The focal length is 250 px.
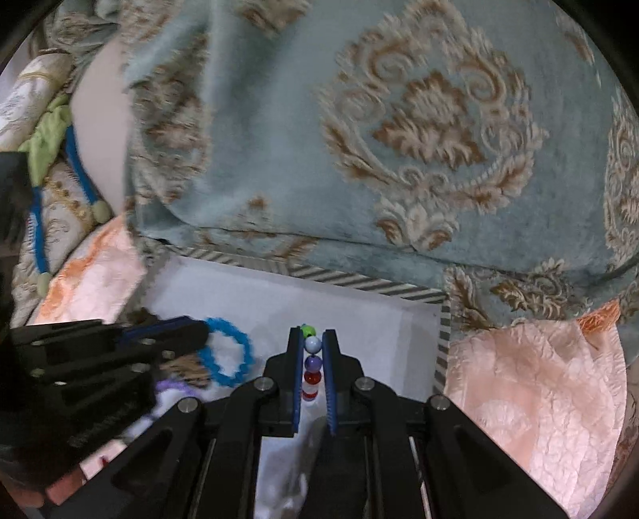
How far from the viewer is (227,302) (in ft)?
0.818

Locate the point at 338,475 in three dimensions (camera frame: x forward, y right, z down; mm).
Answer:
(116, 19, 130)

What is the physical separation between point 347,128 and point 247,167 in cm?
11.9

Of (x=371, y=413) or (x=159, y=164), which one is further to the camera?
(x=159, y=164)

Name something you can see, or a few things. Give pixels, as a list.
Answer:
- multicoloured beaded bracelet [312,363]

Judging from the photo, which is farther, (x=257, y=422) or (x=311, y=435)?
(x=311, y=435)

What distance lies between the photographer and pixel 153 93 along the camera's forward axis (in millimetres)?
208

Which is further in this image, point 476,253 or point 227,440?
point 476,253

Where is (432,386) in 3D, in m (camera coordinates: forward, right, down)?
(0.153, 0.093, 0.086)

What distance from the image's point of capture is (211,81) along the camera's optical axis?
0.594 ft

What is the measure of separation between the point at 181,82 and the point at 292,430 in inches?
14.56

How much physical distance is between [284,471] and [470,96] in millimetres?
337

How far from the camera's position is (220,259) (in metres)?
0.265

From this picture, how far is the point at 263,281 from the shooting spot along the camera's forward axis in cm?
25.2

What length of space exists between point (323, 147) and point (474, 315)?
205 millimetres

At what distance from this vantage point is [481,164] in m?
0.155

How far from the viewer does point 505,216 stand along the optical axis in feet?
0.537

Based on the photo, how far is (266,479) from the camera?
0.137m
